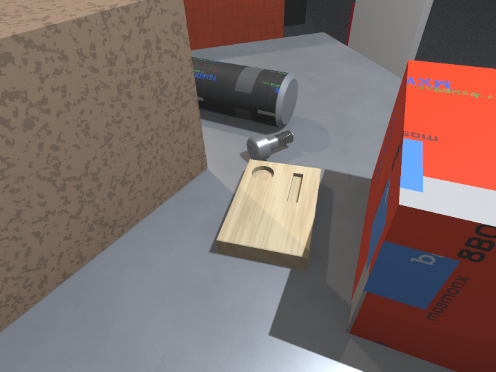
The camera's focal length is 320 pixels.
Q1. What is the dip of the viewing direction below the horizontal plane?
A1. Approximately 42°.

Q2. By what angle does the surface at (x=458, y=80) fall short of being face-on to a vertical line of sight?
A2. Approximately 0°.

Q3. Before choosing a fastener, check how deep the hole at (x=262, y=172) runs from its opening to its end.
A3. Approximately 4 millimeters.

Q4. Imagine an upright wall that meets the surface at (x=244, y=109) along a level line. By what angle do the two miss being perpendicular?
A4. Approximately 81°.

